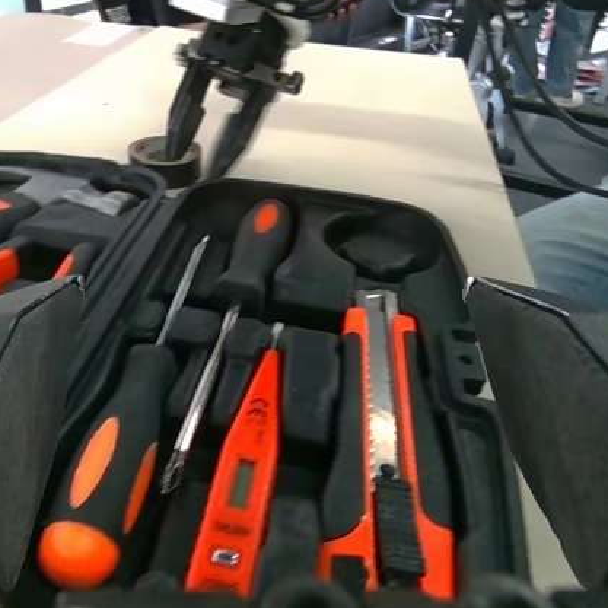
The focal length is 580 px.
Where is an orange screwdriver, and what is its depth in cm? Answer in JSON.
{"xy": [232, 531], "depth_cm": 16.1}
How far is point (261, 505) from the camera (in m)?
0.169
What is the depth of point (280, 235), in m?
0.284
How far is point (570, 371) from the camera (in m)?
0.072
